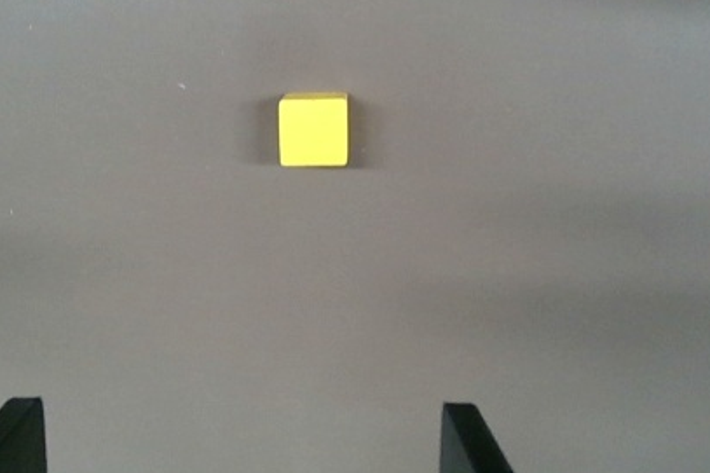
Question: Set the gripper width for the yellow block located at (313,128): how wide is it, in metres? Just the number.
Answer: 0.053

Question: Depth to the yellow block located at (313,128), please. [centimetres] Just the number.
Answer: 49.0

